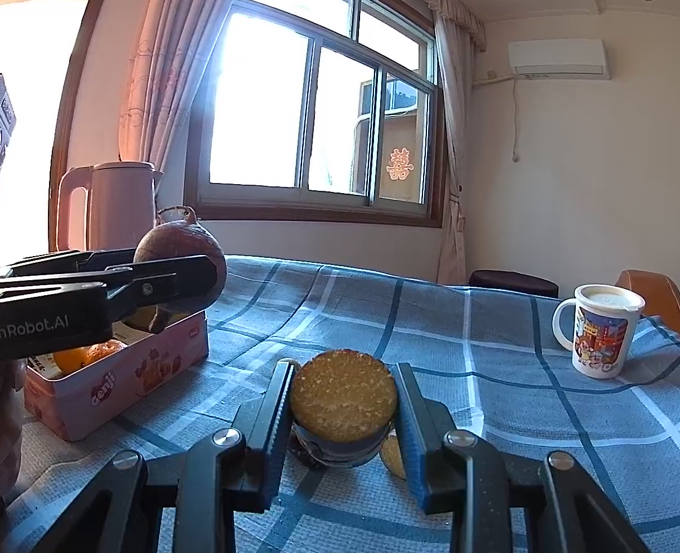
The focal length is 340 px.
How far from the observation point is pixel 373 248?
2035mm

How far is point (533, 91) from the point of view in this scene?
2037 millimetres

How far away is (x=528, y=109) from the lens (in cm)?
210.9

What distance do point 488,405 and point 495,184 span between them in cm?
253.6

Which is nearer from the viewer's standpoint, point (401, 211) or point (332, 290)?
point (332, 290)

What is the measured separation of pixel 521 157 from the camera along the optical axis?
221.5cm

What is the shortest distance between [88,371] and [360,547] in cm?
20.5

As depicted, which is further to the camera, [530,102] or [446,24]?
[530,102]

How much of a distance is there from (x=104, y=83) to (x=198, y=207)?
65.0 cm

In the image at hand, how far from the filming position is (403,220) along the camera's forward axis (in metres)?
2.179

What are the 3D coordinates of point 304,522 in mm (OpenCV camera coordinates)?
(-19, 130, 147)

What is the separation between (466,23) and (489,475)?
2970 mm

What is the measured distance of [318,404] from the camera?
3.97 inches

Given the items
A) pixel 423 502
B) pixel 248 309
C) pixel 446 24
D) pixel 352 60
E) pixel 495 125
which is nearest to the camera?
pixel 423 502

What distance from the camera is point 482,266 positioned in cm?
253.7

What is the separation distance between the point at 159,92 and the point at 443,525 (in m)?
1.338

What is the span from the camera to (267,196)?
60.84 inches

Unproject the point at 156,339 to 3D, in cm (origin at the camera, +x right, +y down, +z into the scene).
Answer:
(-15.7, 5.4, 26.1)

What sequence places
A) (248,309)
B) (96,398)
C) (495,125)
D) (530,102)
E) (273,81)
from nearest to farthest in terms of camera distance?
(96,398) < (248,309) < (273,81) < (530,102) < (495,125)

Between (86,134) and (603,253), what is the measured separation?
2872mm

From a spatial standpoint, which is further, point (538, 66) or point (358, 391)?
point (538, 66)

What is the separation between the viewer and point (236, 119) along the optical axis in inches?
54.55

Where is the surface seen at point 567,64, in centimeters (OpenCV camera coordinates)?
(162.4, -153.0, 169.4)
